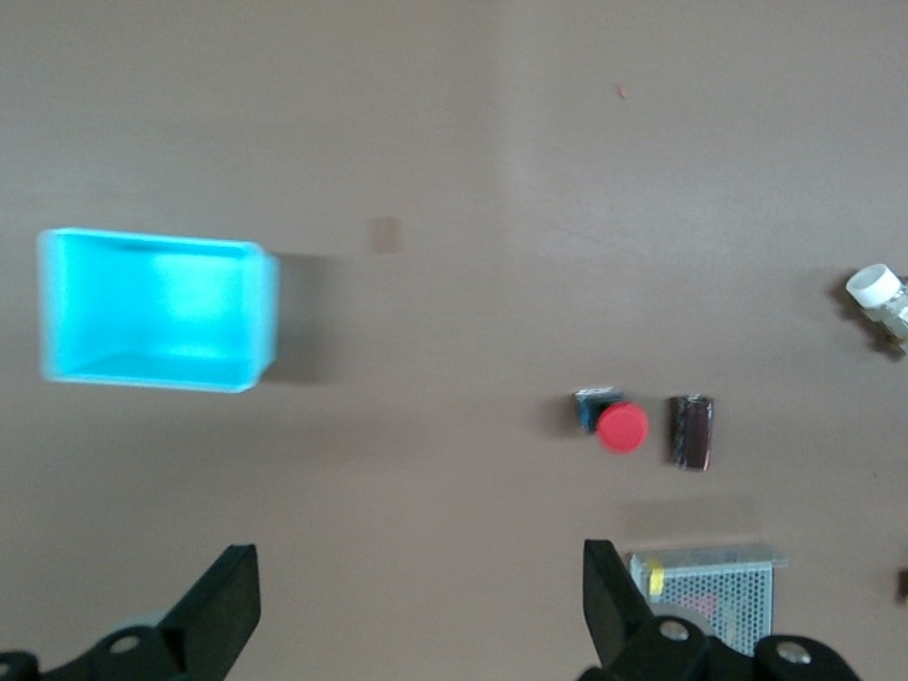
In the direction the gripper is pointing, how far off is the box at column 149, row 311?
Still 30.3 cm.
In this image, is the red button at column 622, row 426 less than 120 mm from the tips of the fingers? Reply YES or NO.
NO
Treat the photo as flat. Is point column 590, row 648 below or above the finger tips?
In the photo, point column 590, row 648 is below the finger tips.
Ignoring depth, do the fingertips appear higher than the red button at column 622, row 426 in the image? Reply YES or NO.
NO.
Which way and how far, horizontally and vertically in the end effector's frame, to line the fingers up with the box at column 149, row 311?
Shift 25.1 cm to the left and 6.6 cm up.
